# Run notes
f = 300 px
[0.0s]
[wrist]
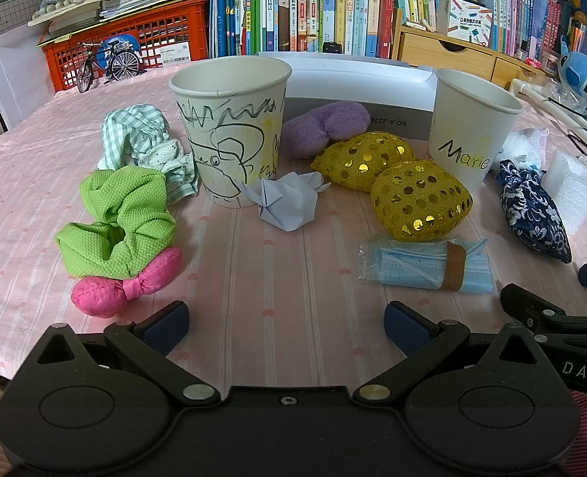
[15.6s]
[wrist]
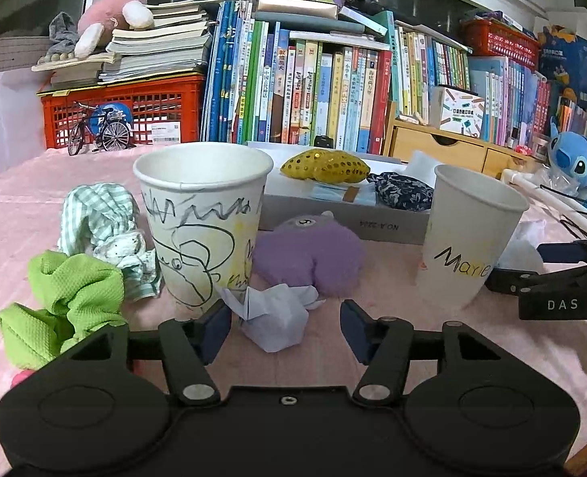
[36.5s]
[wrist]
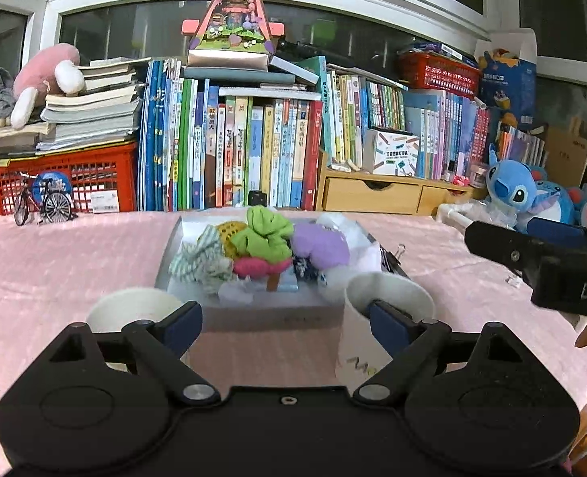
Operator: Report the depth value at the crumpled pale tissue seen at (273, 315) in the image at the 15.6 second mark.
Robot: The camera is 14.5 cm from the crumpled pale tissue seen at (273, 315) in the image at the 15.6 second mark.
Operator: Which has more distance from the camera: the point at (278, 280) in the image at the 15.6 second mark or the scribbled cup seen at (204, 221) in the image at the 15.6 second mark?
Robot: The point at (278, 280) in the image at the 15.6 second mark is more distant.
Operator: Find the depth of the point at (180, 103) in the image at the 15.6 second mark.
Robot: Maybe 47.7 cm.
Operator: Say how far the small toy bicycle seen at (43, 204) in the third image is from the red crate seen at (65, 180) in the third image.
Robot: The distance is about 6.8 cm.
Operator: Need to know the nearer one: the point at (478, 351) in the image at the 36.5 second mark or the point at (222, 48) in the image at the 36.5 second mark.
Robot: Closer: the point at (478, 351) in the image at the 36.5 second mark
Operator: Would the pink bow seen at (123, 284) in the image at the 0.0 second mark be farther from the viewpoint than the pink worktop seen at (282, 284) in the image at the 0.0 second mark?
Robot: no
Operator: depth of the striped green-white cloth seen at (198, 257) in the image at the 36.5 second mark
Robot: 32.5 cm, roughly.
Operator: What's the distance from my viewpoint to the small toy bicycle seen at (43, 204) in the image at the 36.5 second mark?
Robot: Looks like 42.4 cm.
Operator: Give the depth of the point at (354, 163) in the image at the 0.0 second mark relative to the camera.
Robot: Estimated at 19.7 cm.
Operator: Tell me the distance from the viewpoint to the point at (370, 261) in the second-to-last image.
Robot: The depth is 24.2 cm.
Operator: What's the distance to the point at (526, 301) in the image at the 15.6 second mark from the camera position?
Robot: I'd estimate 14.7 cm.
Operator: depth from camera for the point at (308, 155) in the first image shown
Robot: 21.5 cm.
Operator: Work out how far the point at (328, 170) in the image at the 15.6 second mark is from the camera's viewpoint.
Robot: Estimated at 35.6 cm.
